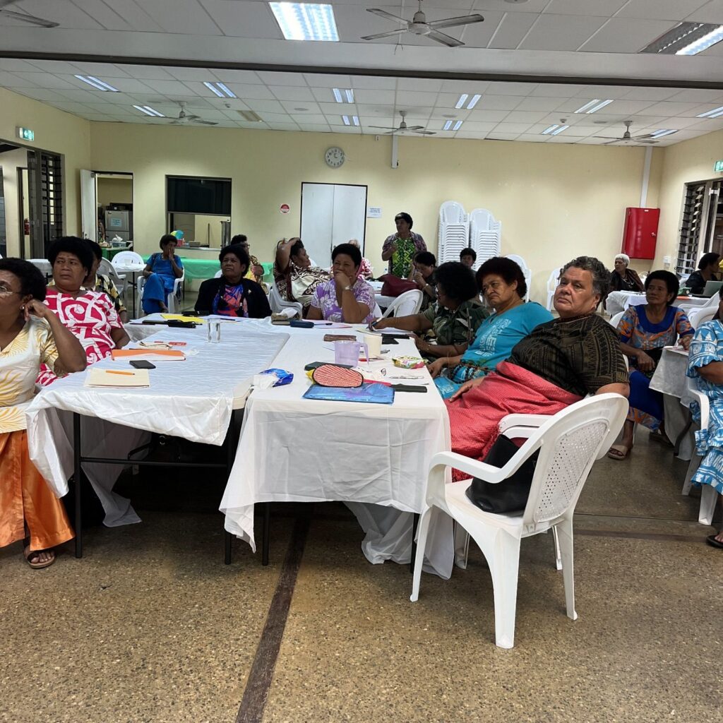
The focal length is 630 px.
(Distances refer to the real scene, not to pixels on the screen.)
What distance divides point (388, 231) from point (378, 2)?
275 inches

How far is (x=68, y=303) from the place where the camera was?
2.97m

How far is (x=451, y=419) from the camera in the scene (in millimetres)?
2498

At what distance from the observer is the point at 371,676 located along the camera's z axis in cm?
179

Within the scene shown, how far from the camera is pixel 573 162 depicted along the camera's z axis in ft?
39.8

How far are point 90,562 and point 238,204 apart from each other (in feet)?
35.4

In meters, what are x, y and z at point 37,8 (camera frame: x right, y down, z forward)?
(-2.96, -3.22, 5.76)

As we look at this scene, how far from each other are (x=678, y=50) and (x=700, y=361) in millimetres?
4670

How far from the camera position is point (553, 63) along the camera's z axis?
22.0ft

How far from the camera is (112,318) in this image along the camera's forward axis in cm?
315

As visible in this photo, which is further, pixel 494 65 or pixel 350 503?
pixel 494 65

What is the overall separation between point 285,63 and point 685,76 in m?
4.44

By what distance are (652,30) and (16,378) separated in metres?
5.89

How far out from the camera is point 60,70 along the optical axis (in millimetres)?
8125

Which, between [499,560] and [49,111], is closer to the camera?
[499,560]

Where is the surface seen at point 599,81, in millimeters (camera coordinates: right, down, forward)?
(2425, -2858, 6445)

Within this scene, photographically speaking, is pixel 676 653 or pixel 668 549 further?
pixel 668 549

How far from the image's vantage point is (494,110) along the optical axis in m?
9.26

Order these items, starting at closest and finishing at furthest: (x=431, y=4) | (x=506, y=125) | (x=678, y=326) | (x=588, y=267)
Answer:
(x=588, y=267)
(x=678, y=326)
(x=431, y=4)
(x=506, y=125)

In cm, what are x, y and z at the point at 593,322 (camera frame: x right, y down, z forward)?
(86, -14, 233)

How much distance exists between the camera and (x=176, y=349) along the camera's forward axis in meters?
2.78

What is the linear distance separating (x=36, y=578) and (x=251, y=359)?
3.71 feet

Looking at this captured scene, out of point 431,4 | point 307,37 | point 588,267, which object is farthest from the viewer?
point 307,37
